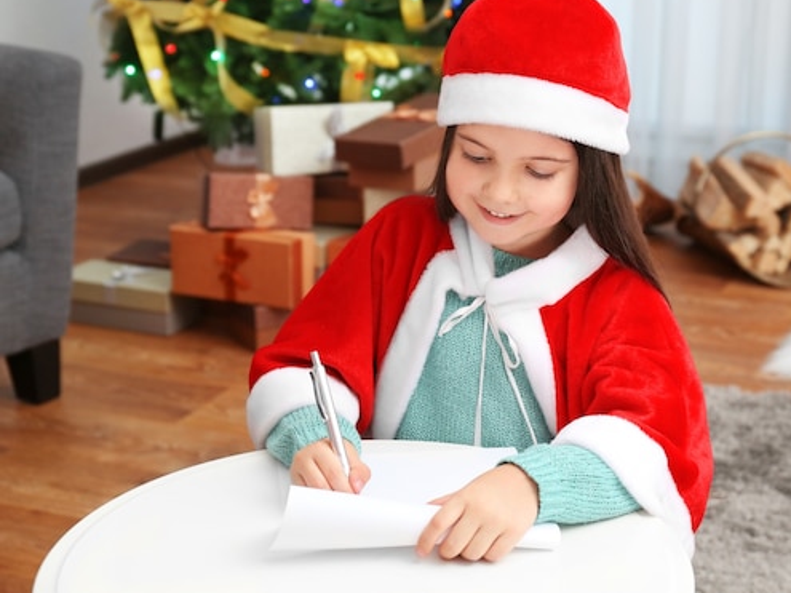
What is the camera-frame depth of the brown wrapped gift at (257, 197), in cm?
286.7
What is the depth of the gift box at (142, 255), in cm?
319.1
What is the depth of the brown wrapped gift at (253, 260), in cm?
285.9
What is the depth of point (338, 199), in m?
3.123
